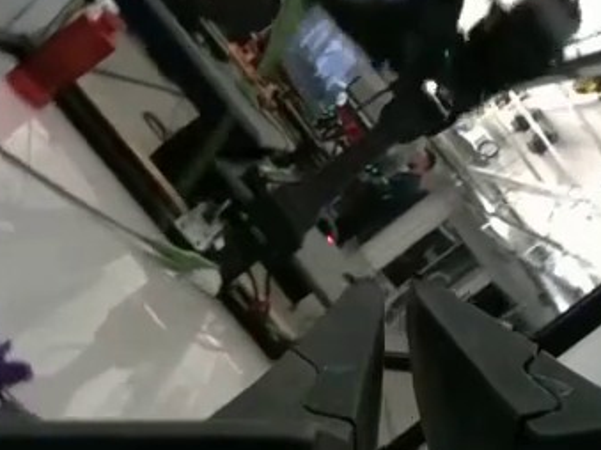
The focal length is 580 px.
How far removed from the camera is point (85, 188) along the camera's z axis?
0.63 meters

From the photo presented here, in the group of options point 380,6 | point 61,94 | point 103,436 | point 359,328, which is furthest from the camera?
point 61,94

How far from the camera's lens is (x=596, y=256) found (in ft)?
13.81

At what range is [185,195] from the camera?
3.426 ft

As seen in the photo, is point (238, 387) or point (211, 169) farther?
point (211, 169)

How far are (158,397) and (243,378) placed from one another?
177 millimetres

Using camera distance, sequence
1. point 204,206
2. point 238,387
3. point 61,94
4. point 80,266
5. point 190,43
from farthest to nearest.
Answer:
point 190,43 > point 204,206 > point 61,94 > point 238,387 > point 80,266

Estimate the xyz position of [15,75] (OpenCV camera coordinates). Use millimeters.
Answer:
(-309, -164, 642)

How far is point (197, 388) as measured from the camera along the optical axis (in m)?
0.55

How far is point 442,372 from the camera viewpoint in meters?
0.08

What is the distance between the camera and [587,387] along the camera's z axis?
2.49 inches

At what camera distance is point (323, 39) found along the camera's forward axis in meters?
1.20

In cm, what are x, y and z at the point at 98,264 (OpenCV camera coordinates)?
(-18.4, 3.6, 54.4)

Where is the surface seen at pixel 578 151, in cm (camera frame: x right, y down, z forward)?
(213.9, -56.5, 422.3)

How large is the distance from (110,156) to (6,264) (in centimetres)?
32.5

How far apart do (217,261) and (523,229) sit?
13.320ft

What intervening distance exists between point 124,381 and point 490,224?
168.18 inches

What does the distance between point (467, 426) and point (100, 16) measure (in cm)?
66.6

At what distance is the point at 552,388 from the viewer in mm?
63

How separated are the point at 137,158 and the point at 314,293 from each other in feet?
1.32

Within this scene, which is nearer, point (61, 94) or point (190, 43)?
point (61, 94)

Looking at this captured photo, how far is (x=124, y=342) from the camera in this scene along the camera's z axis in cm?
49.5

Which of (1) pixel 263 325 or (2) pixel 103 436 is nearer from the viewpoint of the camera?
(2) pixel 103 436
